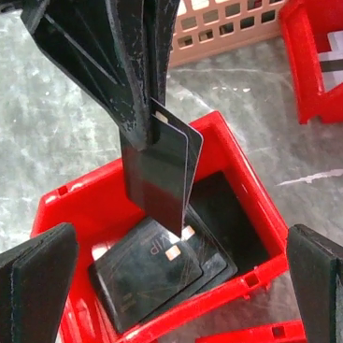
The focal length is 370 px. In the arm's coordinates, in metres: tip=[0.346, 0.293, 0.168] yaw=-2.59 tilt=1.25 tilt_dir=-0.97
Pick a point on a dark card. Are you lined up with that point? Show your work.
Dark card: pixel (157, 175)
Where the gripper would land if it went straight down: (218, 274)
Gap right in the picture ≈ -0.027 m
Gap up in the picture ≈ 0.045 m
Picture right, in the arm's axes = (cos(yaw), sin(yaw)) = (cos(-2.59), sin(-2.59)) = (-0.852, -0.524)
Picture up, in the arm's axes = (-sin(yaw), cos(yaw)) = (0.524, -0.852)
Move = gap right × picture right + gap up × picture up = -0.027 × (-0.852, -0.524) + 0.045 × (0.524, -0.852) = (0.047, -0.024) m
New position = tip + move = (0.346, 0.293) + (0.047, -0.024) = (0.393, 0.269) m
Length of the move = √(0.047² + (-0.024)²) = 0.053 m
Lined up (within 0.02 m)? 0.053 ≥ 0.02, so no
